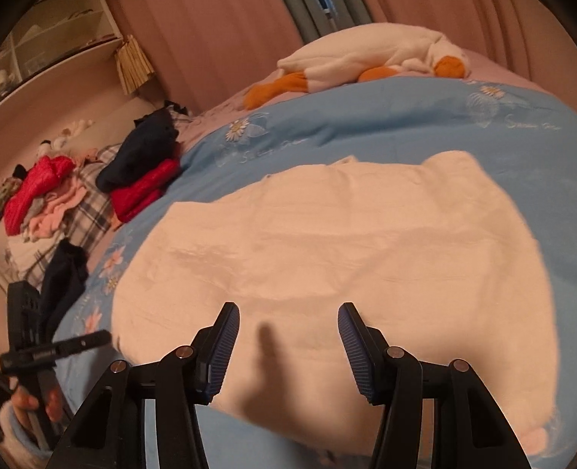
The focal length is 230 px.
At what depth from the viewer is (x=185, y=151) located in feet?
2.200

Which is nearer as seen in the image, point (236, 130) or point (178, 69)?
point (236, 130)

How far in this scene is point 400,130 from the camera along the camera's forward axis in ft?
1.205

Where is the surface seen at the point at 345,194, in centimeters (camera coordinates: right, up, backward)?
(5.8, 4.1, -23.3)

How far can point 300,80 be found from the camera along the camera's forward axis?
21.62 inches

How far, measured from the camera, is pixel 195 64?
110.3 cm

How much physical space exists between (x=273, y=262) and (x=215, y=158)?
0.465 meters

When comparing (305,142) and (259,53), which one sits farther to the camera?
(259,53)

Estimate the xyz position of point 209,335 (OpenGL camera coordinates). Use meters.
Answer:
(-0.033, -0.042, -0.088)

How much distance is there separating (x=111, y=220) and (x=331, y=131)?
82.7 centimetres

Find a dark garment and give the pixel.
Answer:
(66, 279)

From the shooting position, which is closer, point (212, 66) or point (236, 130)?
point (236, 130)

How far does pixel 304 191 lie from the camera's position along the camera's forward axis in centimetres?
23.7

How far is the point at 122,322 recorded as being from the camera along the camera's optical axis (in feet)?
0.680

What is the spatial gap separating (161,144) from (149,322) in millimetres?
587

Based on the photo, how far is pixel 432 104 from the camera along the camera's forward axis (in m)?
0.328

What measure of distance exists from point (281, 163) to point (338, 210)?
0.850ft

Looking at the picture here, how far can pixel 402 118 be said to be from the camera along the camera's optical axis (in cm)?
35.7
